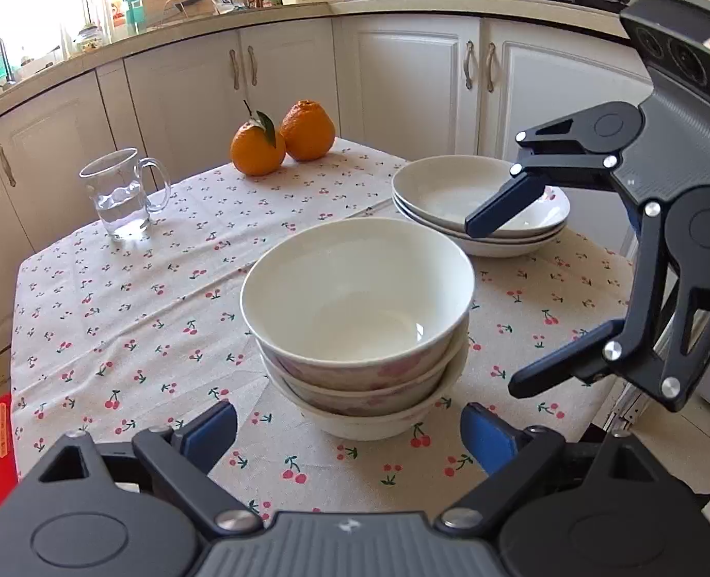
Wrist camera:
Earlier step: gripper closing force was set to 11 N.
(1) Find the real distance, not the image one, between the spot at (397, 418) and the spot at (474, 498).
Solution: 10.8 centimeters
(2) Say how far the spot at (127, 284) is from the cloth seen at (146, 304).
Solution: 5.1 centimeters
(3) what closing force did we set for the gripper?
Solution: It was set to 11 N.
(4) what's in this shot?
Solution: Stacked bowls, a stack of plates, a glass mug and two orange fruits sit on a cherry-print tablecloth in a kitchen, with two black robot grippers in view.
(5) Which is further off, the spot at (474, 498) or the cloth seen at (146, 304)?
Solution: The cloth seen at (146, 304)
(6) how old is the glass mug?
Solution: Can't tell the mug's age from a photo.
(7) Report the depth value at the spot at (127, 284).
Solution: 34.0 centimeters
